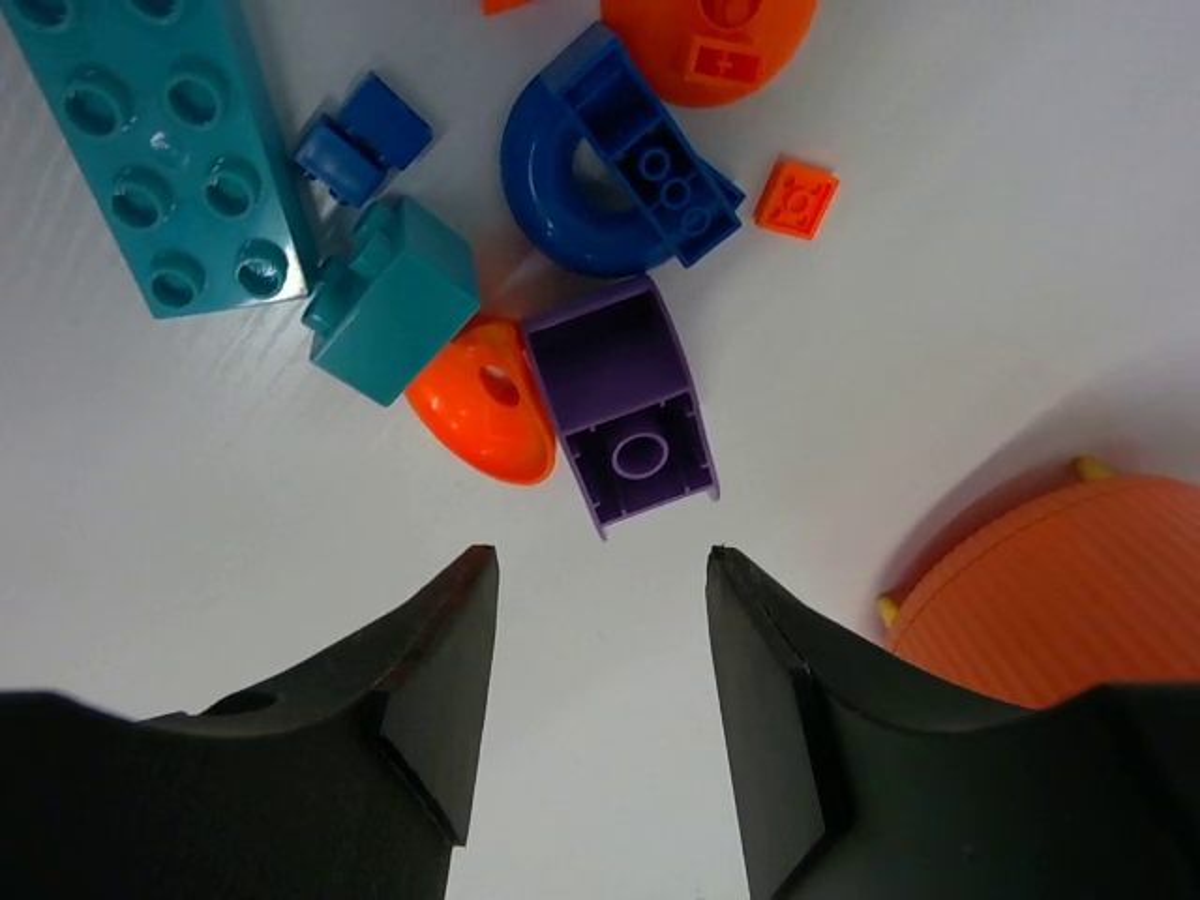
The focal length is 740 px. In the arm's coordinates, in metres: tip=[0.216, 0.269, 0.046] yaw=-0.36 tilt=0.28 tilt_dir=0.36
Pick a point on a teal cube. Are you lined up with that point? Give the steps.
Teal cube: pixel (396, 302)
Spot straight below the gripper: (576, 486)
Offset right in the picture ≈ -0.031 m
Offset up in the picture ≈ 0.044 m
Picture right, in the arm's axes = (cos(yaw), sin(yaw)) = (cos(-0.36), sin(-0.36)) = (0.936, -0.352)
Picture up, in the arm's axes = (-sin(yaw), cos(yaw)) = (0.352, 0.936)
Move = offset right × picture right + offset up × picture up = -0.031 × (0.936, -0.352) + 0.044 × (0.352, 0.936) = (-0.014, 0.052) m
Goal = tip + move = (0.216, 0.269) + (-0.014, 0.052) = (0.202, 0.321) m
Distance to move = √((-0.014)² + 0.052²) = 0.054 m
Lined up (within 0.02 m)? 0.054 ≥ 0.02, so no
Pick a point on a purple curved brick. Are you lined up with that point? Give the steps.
Purple curved brick: pixel (638, 411)
Spot straight below the gripper: (576, 486)
Offset right in the picture ≈ 0.016 m
Offset up in the picture ≈ 0.014 m
Picture right, in the arm's axes = (cos(yaw), sin(yaw)) = (cos(-0.36), sin(-0.36)) = (0.936, -0.352)
Picture up, in the arm's axes = (-sin(yaw), cos(yaw)) = (0.352, 0.936)
Move = offset right × picture right + offset up × picture up = 0.016 × (0.936, -0.352) + 0.014 × (0.352, 0.936) = (0.020, 0.007) m
Goal = tip + move = (0.216, 0.269) + (0.020, 0.007) = (0.236, 0.276) m
Distance to move = √(0.020² + 0.007²) = 0.021 m
Lined up (within 0.02 m)? 0.021 ≥ 0.02, so no
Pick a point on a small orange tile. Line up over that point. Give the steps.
Small orange tile: pixel (797, 197)
Spot straight below the gripper: (576, 486)
Offset right in the picture ≈ 0.064 m
Offset up in the picture ≈ 0.048 m
Picture right, in the arm's axes = (cos(yaw), sin(yaw)) = (cos(-0.36), sin(-0.36)) = (0.936, -0.352)
Picture up, in the arm's axes = (-sin(yaw), cos(yaw)) = (0.352, 0.936)
Move = offset right × picture right + offset up × picture up = 0.064 × (0.936, -0.352) + 0.048 × (0.352, 0.936) = (0.077, 0.022) m
Goal = tip + move = (0.216, 0.269) + (0.077, 0.022) = (0.293, 0.291) m
Distance to move = √(0.077² + 0.022²) = 0.080 m
Already lined up (within 0.02 m)? 0.080 ≥ 0.02, so no
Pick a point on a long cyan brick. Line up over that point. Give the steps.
Long cyan brick: pixel (160, 160)
Spot straight below the gripper: (576, 486)
Offset right in the picture ≈ -0.068 m
Offset up in the picture ≈ 0.070 m
Picture right, in the arm's axes = (cos(yaw), sin(yaw)) = (cos(-0.36), sin(-0.36)) = (0.936, -0.352)
Picture up, in the arm's axes = (-sin(yaw), cos(yaw)) = (0.352, 0.936)
Move = offset right × picture right + offset up × picture up = -0.068 × (0.936, -0.352) + 0.070 × (0.352, 0.936) = (-0.039, 0.089) m
Goal = tip + move = (0.216, 0.269) + (-0.039, 0.089) = (0.177, 0.358) m
Distance to move = √((-0.039)² + 0.089²) = 0.097 m
Already lined up (within 0.02 m)? 0.097 ≥ 0.02, so no
